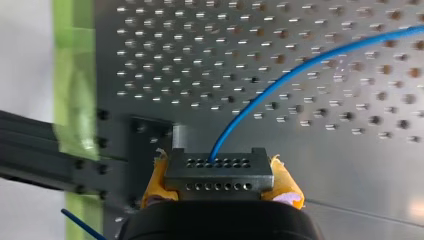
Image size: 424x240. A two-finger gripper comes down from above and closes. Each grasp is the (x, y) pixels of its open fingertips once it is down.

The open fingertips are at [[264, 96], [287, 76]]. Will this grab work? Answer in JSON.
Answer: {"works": false, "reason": "too_narrow"}

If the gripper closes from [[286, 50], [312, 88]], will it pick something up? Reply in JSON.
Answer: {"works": true}

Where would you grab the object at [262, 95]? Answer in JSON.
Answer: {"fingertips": [[280, 59], [301, 90]]}

